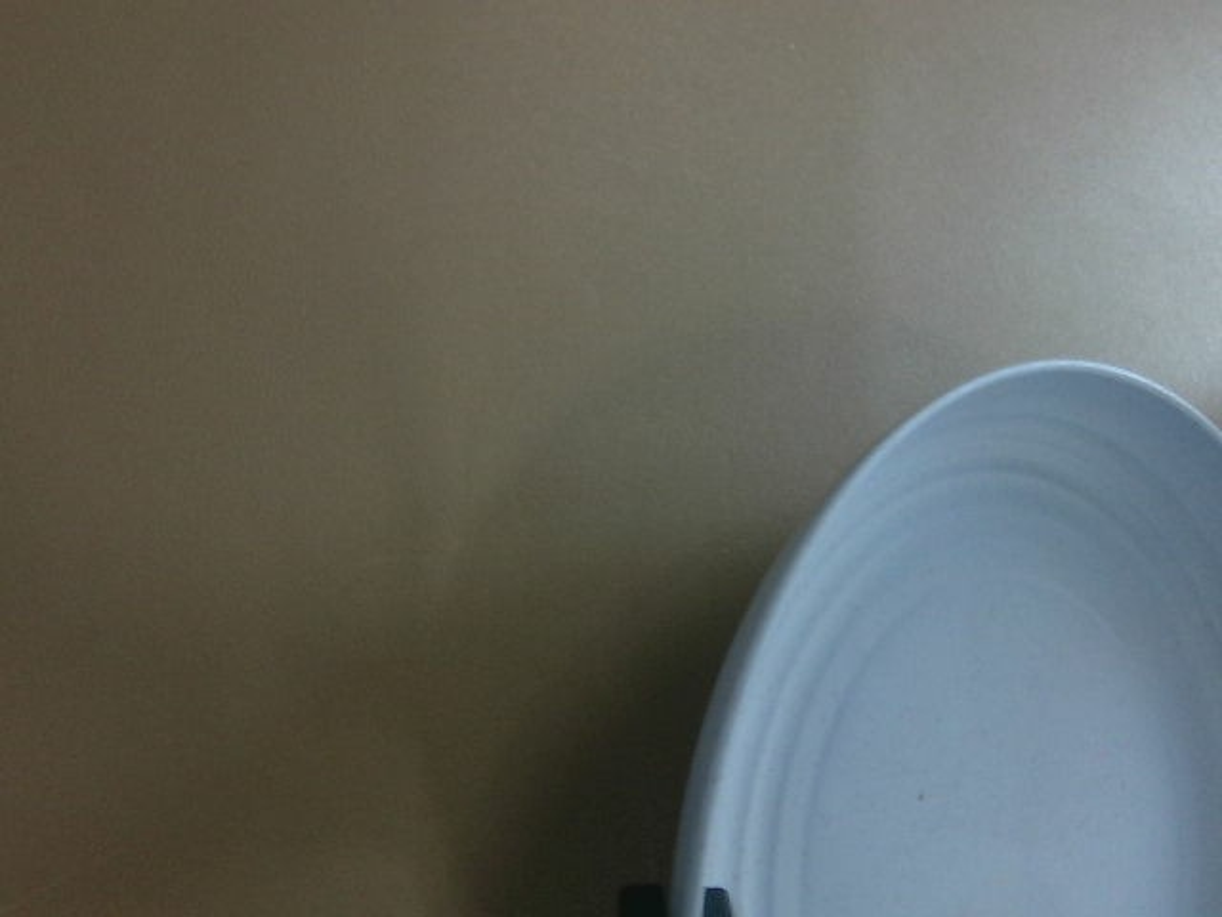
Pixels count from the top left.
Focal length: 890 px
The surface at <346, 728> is 0.0 inches above the table.
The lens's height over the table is 7.3 inches.
